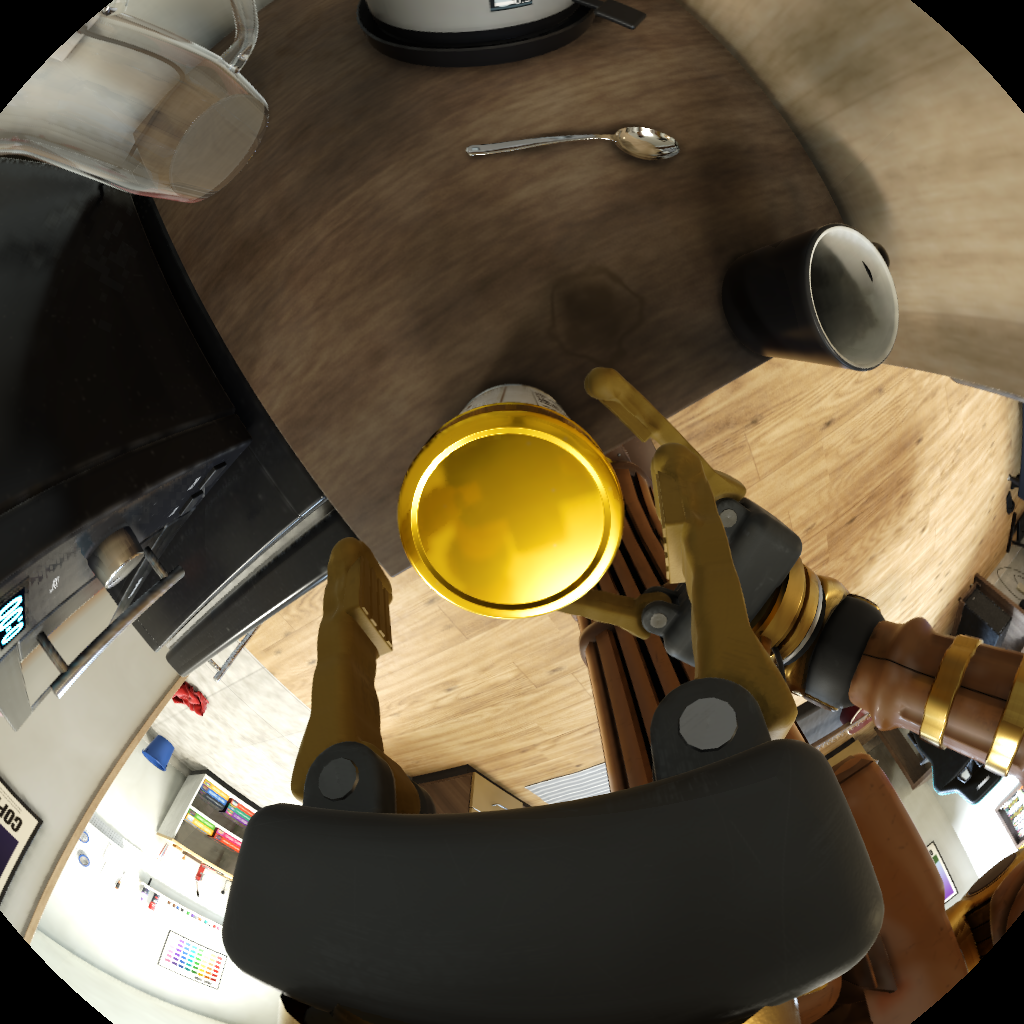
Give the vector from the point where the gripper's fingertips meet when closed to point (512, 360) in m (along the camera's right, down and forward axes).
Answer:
(0.001, -0.099, 0.096)

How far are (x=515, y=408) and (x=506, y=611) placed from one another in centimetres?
7.6

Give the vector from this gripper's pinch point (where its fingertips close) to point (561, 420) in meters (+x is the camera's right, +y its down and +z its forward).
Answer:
(0.016, -0.034, -0.014)

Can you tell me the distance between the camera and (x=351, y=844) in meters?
0.034

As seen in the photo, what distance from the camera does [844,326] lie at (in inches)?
6.44

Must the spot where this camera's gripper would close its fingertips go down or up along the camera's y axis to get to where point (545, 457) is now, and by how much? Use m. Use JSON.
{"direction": "up", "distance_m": 0.022}

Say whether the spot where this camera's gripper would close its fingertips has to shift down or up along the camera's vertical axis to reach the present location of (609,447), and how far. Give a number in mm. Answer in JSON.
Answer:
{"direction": "up", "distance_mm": 47}

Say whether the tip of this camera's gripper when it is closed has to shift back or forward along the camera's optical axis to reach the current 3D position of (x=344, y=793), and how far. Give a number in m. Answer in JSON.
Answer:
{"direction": "back", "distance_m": 0.084}

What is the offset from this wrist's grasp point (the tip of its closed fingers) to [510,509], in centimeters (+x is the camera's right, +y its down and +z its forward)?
(0.0, -0.5, -0.4)

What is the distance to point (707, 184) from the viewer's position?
17.6cm

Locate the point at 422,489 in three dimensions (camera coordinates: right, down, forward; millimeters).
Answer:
(-30, -8, 130)

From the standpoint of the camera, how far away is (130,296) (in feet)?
0.558

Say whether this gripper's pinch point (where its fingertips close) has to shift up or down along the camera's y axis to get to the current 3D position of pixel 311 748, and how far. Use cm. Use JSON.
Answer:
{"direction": "down", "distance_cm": 4.6}

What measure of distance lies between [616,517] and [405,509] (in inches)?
2.87

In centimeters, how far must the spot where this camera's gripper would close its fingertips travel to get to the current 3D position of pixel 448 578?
3.2

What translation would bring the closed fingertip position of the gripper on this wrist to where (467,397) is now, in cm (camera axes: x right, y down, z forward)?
(-2.8, -7.7, 10.6)

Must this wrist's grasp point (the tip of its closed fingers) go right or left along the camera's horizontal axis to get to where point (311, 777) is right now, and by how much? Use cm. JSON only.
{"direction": "left", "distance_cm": 3.8}

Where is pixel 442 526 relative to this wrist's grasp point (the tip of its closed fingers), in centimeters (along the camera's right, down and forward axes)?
(-2.4, 0.1, -0.1)

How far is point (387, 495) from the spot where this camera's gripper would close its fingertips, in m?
0.159
